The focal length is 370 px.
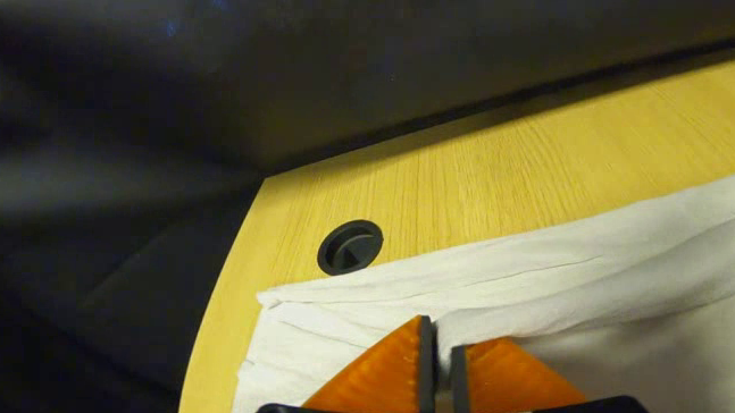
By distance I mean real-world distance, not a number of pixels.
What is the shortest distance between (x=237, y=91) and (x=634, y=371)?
31.9cm

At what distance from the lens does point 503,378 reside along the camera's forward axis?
100mm

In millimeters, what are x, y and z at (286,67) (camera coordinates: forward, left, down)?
(239, 62, -109)

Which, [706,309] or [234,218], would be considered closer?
[706,309]

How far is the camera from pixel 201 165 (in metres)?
0.339

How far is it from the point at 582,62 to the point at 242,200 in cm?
36.5

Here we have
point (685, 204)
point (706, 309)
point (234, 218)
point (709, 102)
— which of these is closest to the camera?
point (706, 309)

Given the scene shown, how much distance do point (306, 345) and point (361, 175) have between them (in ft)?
0.579

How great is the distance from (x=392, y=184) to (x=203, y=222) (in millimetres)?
229

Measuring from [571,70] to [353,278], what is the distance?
0.239 meters

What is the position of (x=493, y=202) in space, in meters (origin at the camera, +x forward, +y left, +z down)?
(0.236, -0.085, -0.002)

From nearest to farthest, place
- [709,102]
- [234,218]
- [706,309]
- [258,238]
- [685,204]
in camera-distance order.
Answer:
[706,309] → [685,204] → [709,102] → [258,238] → [234,218]

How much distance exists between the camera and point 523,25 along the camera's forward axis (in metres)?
0.199

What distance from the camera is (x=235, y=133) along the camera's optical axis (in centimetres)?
29.9

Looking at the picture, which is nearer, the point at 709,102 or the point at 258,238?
the point at 709,102

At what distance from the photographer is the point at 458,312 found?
16.5 centimetres

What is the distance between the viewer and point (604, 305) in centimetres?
13.4

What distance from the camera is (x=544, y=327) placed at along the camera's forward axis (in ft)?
0.465

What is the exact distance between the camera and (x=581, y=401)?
0.250 ft

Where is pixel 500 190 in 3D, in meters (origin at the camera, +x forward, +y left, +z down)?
(0.240, -0.092, -0.012)

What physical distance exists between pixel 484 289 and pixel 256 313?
174mm

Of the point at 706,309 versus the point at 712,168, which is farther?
the point at 712,168

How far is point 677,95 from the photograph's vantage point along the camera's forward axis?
0.678 ft
